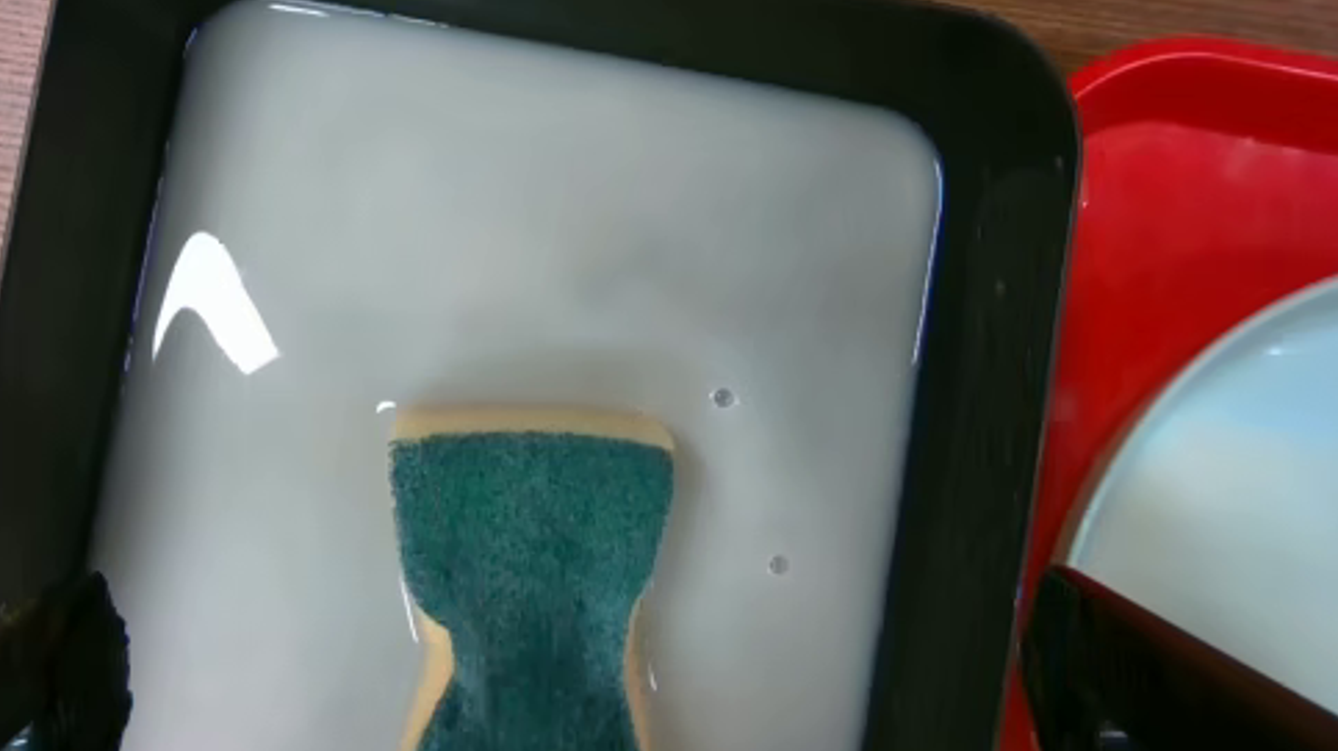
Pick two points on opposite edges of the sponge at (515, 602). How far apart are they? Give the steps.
Real size ≈ 4.3 cm
Edges: (412, 602), (637, 604)
Size in pixels = √((637 - 412)² + (604 - 602)²) = 225 px
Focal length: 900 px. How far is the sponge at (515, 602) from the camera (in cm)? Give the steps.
Distance from the camera = focal length × real size / size in pixels = 900 × 4.3 / 225 = 17.2 cm
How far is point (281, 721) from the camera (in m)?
0.192
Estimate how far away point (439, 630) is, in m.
0.174
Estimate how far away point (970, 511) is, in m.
0.175
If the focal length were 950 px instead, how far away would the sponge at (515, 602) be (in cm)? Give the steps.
Distance from the camera = focal length × real size / size in pixels = 950 × 4.3 / 225 = 18.2 cm
